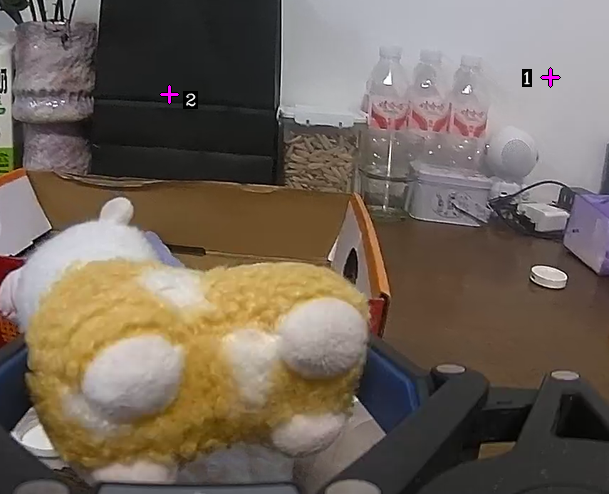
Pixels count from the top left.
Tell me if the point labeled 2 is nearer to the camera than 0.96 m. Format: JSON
{"answer": true}

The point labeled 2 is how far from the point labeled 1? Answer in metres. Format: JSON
{"answer_m": 0.601}

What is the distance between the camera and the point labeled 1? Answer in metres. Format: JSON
{"answer_m": 0.769}

